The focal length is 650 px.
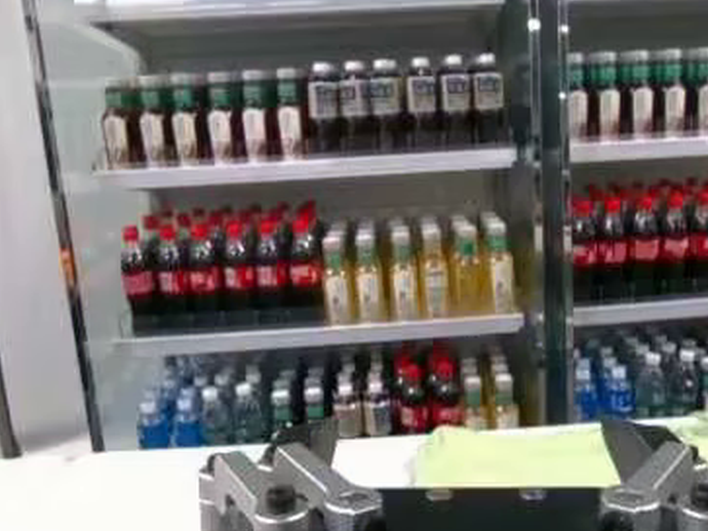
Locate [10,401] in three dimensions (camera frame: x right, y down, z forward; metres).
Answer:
(-1.102, 0.441, 2.223)

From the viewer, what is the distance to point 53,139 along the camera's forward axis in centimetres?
132.3

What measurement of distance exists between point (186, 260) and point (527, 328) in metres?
0.755

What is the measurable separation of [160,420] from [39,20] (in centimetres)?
85.1

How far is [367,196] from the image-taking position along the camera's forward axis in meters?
1.696

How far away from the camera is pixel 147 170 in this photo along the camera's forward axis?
141.6 centimetres

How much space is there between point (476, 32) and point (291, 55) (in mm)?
465

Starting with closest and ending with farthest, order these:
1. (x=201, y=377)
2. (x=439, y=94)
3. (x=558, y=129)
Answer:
(x=558, y=129)
(x=439, y=94)
(x=201, y=377)

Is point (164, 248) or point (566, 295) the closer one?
point (566, 295)

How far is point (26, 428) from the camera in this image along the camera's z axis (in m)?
2.238

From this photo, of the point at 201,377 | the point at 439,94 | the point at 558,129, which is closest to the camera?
the point at 558,129

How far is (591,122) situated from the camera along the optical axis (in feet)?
4.523

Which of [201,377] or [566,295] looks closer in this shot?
[566,295]

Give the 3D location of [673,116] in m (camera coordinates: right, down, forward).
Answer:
(0.708, -0.330, 1.349)

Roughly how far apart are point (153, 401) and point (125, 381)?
0.151m

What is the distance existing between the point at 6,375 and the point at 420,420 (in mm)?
1472

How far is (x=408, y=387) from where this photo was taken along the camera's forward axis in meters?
1.438

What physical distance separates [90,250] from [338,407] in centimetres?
63.6

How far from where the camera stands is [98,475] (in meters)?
0.693

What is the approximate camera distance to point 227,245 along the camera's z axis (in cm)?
143.8

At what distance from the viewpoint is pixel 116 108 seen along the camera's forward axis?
56.13 inches

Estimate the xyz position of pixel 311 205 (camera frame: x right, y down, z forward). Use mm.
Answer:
(-100, -146, 1619)

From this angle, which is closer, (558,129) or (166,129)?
(558,129)
